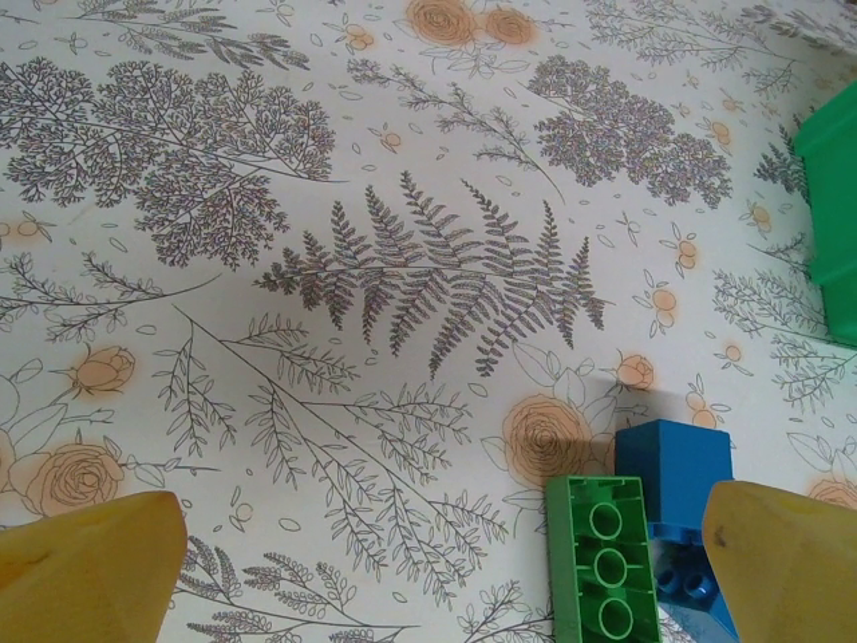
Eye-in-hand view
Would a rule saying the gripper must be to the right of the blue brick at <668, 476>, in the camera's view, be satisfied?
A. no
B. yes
A
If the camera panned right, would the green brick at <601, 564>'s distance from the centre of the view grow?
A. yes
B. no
B
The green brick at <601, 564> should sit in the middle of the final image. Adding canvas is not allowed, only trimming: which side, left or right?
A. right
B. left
B
